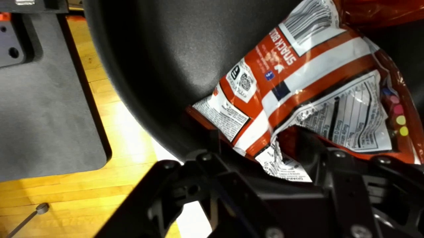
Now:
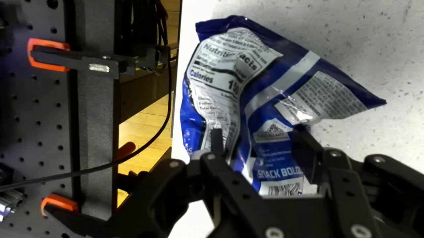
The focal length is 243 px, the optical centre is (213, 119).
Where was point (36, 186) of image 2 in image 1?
out of view
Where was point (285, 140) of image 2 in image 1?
moved
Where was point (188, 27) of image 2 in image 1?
out of view
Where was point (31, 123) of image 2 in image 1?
out of view
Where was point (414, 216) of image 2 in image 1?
on the gripper
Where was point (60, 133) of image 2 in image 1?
out of view
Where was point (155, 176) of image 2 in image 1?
on the gripper
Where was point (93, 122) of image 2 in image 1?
out of view
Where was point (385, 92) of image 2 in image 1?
out of view
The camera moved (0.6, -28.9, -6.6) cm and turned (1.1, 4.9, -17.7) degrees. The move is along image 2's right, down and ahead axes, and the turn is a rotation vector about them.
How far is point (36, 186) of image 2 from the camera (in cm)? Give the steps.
In image 1: out of view, so can't triangulate
Depth ≈ 30.0 cm
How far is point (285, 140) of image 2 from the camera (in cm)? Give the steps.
In image 1: it moved, so can't triangulate
Depth ≈ 16.4 cm
